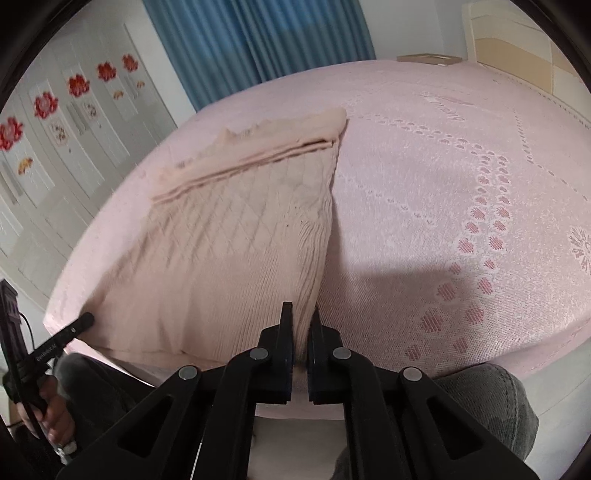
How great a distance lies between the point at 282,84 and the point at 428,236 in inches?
45.78

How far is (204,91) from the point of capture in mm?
1773

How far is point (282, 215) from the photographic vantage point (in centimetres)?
23.6

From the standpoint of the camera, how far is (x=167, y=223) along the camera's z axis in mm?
313

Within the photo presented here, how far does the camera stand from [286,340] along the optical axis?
3.62 inches

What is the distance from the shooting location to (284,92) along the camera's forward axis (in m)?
0.768

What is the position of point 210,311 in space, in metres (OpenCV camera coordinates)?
(-0.077, 0.052, 0.183)

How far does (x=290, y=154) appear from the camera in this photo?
31.7 cm

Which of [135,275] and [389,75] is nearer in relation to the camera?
[135,275]

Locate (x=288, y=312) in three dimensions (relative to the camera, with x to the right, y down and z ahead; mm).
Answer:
(-6, 32, 116)

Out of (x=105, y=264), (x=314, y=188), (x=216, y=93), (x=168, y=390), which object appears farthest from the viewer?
(x=216, y=93)

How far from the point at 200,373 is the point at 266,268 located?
130mm

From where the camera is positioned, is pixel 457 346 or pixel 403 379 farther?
pixel 457 346

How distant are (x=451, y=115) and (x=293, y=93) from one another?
1.882 ft

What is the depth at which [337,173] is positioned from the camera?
27.1 centimetres

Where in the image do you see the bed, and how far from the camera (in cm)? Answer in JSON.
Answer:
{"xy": [461, 184], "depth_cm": 20.3}

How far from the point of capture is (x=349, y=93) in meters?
0.524

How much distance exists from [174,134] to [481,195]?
1.386m
